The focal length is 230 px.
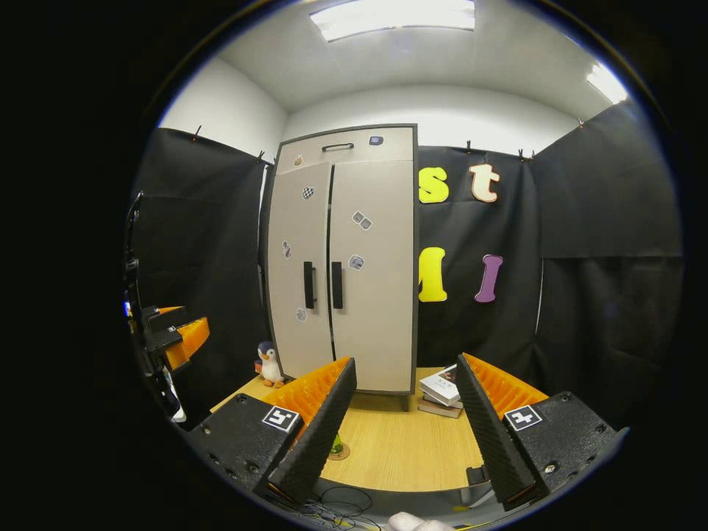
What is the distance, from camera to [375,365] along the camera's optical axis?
604mm

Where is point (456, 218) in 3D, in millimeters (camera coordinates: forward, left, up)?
(1064, -526, 292)

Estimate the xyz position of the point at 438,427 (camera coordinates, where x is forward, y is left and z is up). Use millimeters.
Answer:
(485, -235, -588)

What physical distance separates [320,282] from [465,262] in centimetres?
80.3

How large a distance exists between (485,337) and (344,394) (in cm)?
125.0

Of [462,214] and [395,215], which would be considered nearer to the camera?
[395,215]

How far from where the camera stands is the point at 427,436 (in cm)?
44.7

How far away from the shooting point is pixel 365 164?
1.917ft

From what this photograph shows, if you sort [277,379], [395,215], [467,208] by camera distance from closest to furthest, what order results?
1. [395,215]
2. [277,379]
3. [467,208]

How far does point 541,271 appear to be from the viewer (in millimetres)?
951

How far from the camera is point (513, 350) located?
0.988 meters

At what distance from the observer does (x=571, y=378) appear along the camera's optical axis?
524 millimetres

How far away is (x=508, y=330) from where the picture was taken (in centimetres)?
100.5

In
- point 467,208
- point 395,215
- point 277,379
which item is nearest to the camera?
point 395,215

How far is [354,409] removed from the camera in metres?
0.652

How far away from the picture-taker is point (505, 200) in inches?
39.26

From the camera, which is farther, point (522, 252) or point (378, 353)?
point (522, 252)

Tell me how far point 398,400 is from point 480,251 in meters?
0.926

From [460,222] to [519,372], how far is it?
3.780 feet

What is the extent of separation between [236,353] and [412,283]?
0.999 m

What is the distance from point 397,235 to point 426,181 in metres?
0.718

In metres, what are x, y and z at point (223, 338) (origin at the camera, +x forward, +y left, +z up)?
(0.922, 0.709, -0.392)

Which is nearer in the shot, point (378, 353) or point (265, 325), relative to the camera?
point (378, 353)
